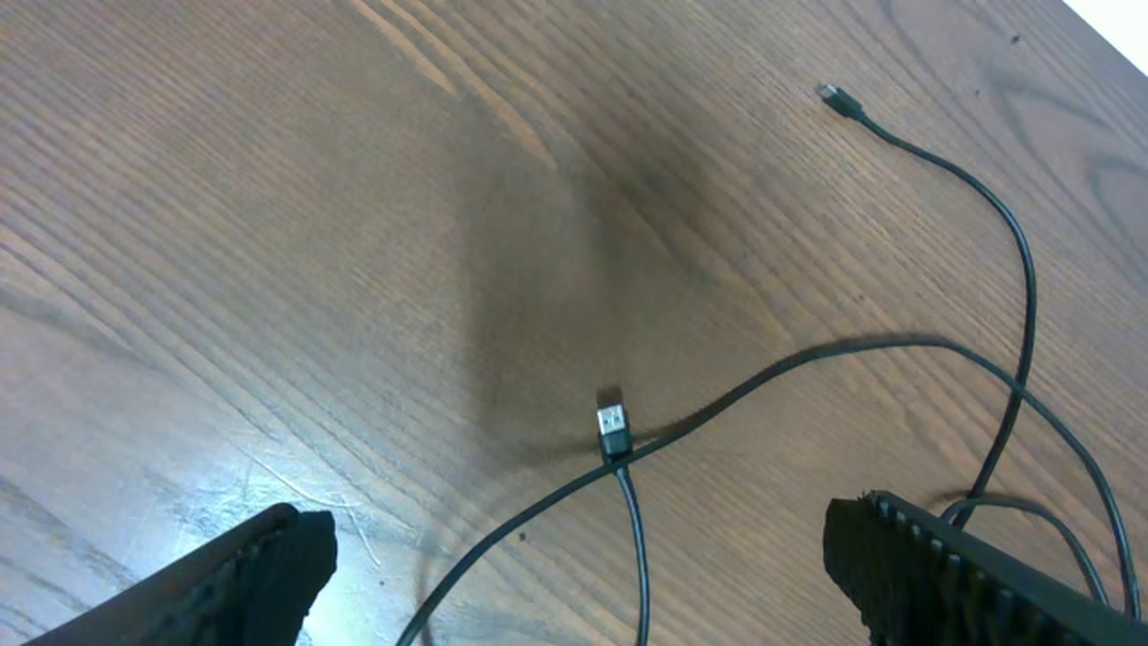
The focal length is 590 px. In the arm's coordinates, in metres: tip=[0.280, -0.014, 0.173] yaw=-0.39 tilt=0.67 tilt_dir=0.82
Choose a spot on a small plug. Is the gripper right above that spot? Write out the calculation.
Small plug: at (847, 106)
Going straight down, the gripper lands at: (466, 459)
Error right in the picture ≈ 0.217 m
Error up in the picture ≈ 0.208 m
Picture right, in the arm's axes = (cos(yaw), sin(yaw)) = (cos(-0.39), sin(-0.39)) = (0.925, -0.380)
Picture up, in the arm's axes = (-sin(yaw), cos(yaw)) = (0.380, 0.925)
Move = error right · picture right + error up · picture up = 0.217 · (0.925, -0.380) + 0.208 · (0.380, 0.925) = (0.280, 0.110) m
Goal = tip + move = (0.280, -0.014) + (0.280, 0.110) = (0.560, 0.096) m
Length of the move = √(0.280² + 0.110²) = 0.301 m
Lined up (within 0.02 m)? 0.301 ≥ 0.02, so no
